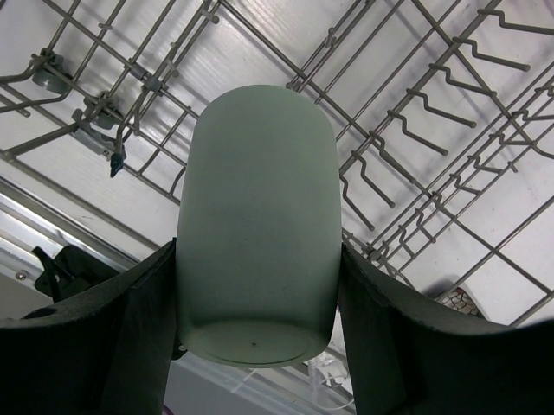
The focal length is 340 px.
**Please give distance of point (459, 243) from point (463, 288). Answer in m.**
0.079

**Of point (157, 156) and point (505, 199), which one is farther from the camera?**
point (505, 199)

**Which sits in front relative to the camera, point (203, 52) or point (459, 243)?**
point (203, 52)

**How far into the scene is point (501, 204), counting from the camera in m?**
0.429

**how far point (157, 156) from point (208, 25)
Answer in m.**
0.135

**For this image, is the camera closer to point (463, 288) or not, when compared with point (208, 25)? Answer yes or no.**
No.

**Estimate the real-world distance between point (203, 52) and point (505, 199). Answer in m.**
0.399

